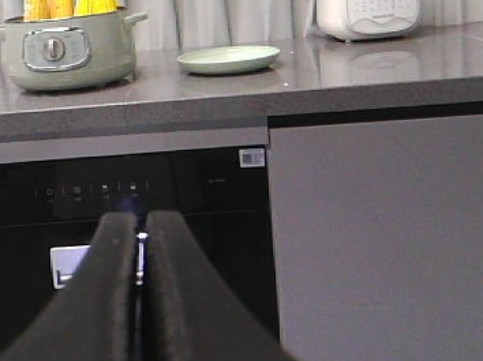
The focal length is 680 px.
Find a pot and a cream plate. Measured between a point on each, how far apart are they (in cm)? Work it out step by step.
Pot: pixel (71, 52), depth ≈ 116.3 cm
Cream plate: pixel (235, 63), depth ≈ 120.1 cm
Offset in the image plane ≈ 28.7 cm
Depth offset = 120.1 − 116.3 = 3.8 cm
Total distance = √(offset in the image plane² + depth offset²) = √(28.7² + 3.8²) = 29.0 cm
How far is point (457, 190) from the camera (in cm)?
106.5
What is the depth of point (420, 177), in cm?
106.6
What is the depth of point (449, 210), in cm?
107.3
